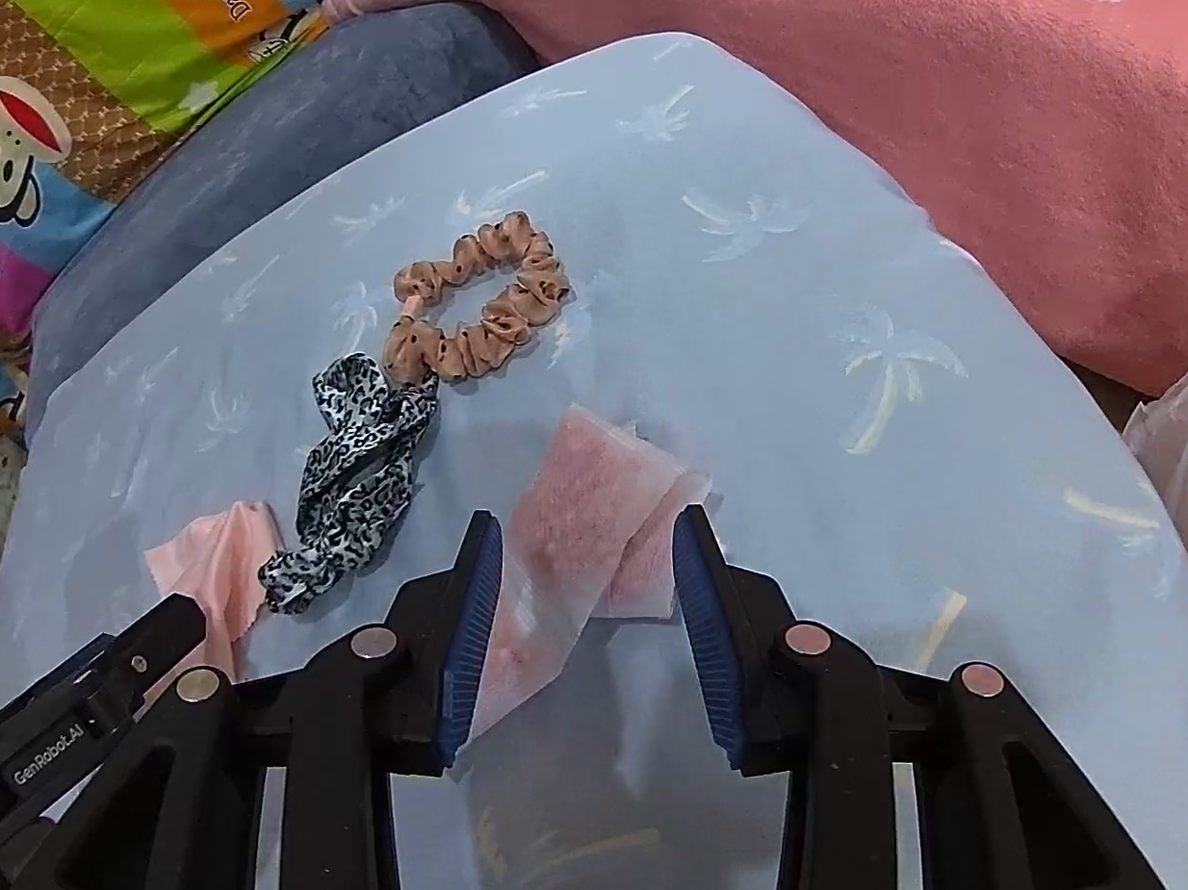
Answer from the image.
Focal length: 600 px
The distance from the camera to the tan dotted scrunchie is 8.1 inches.
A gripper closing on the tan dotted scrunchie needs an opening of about 2.9 inches.
